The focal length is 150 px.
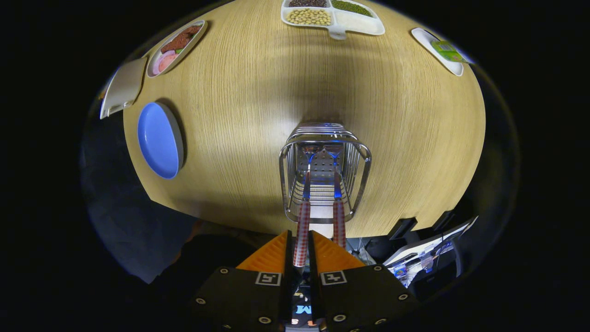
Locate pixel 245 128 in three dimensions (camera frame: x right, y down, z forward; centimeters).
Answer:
(-7.8, -7.3, 20.4)

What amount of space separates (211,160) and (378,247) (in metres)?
0.845

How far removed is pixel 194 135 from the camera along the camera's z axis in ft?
0.725

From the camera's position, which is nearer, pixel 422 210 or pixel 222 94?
pixel 222 94

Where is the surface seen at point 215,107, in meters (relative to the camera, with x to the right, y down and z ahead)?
(-0.130, -0.115, 0.187)

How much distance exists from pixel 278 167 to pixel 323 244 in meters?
0.156

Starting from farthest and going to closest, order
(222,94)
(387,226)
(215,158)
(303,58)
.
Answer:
(387,226) > (215,158) > (222,94) > (303,58)

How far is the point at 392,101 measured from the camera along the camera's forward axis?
0.489 ft

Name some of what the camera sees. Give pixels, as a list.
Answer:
- red-checked utensil handle (302, 231)
- wire cutlery holder (325, 174)

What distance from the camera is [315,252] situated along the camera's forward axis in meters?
0.099

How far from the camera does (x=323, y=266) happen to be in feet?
0.261

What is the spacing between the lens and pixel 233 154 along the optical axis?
23.2 cm

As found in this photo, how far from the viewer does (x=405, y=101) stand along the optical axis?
0.471 ft

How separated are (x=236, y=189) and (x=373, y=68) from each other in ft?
1.055

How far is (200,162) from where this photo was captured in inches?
9.94

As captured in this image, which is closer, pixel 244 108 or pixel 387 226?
pixel 244 108

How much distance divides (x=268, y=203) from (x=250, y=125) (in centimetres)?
17.0

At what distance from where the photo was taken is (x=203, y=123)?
20.6cm
